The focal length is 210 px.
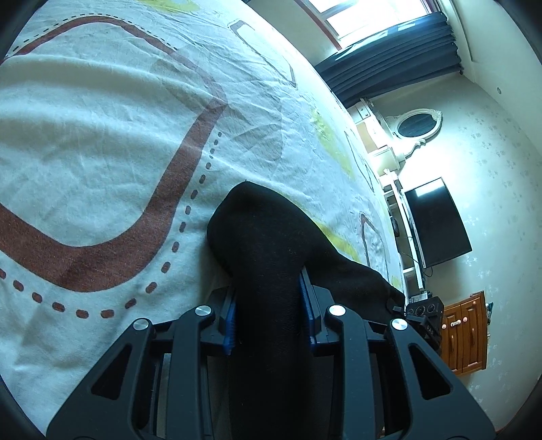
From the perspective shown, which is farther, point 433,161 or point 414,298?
point 433,161

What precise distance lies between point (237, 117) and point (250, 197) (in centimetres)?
11.2

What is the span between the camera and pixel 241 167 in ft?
0.529

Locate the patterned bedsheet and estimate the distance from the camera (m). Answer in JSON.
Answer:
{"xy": [102, 142], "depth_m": 0.077}

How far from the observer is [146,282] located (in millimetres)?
79

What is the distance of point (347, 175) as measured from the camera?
45.2 centimetres

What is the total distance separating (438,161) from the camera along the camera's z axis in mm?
1824

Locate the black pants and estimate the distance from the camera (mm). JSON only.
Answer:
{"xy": [268, 257], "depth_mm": 97}

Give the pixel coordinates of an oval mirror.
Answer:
(417, 124)

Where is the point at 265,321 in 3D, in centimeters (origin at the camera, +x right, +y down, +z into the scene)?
(-0.2, 4.5, 8.3)

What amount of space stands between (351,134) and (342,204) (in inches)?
26.56

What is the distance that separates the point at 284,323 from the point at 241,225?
5.2 cm

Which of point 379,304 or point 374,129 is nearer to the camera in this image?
point 379,304

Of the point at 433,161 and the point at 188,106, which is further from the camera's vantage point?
the point at 433,161

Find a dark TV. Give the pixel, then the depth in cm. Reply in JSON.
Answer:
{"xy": [437, 220], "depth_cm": 146.9}

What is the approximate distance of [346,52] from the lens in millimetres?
1966

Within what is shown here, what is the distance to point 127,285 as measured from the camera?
71 mm

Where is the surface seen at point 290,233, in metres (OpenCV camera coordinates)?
(0.011, 0.007, 0.114)

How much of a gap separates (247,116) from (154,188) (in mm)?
139

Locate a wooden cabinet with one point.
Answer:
(464, 335)

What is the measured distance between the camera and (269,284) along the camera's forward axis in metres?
0.090

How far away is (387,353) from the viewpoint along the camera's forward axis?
5.7 cm
